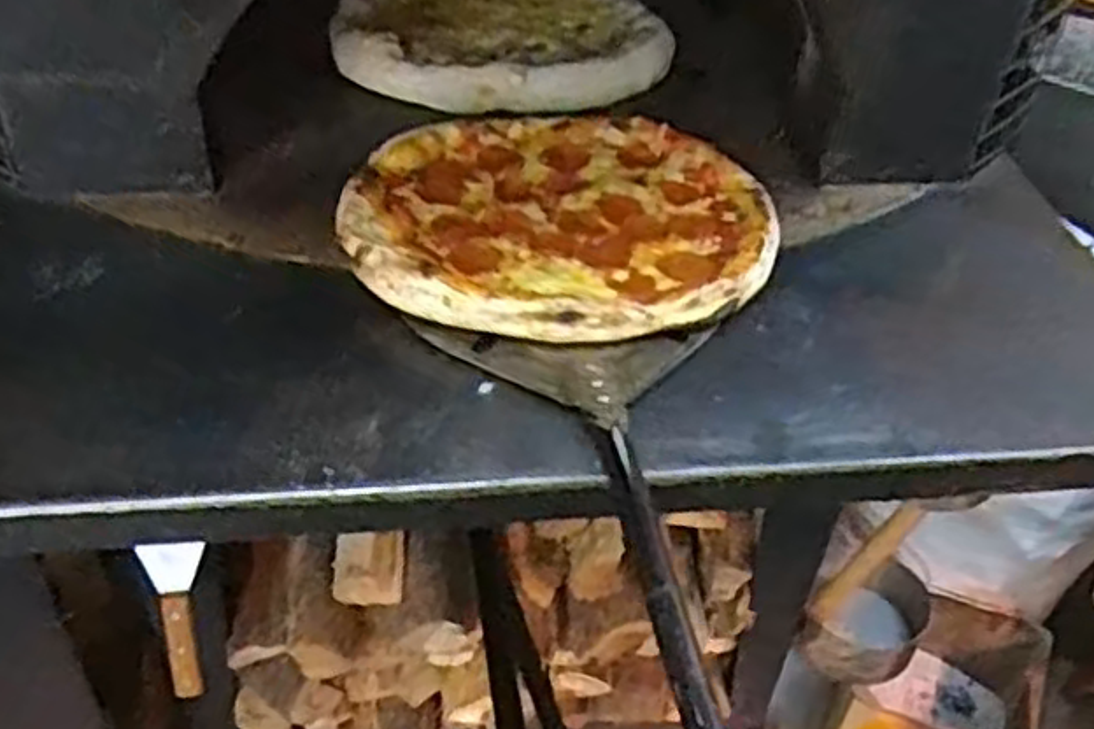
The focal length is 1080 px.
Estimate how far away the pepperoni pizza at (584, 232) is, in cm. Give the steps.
Opposite edges: (334, 232), (779, 218)
Real span ≈ 30.9 cm
Span in pixels = √((779 − 334)² + (232 − 218)²) = 445 px
Distance from the camera = focal length × real span / span in pixels = 1080 × 30.9 / 445 = 75.0 cm
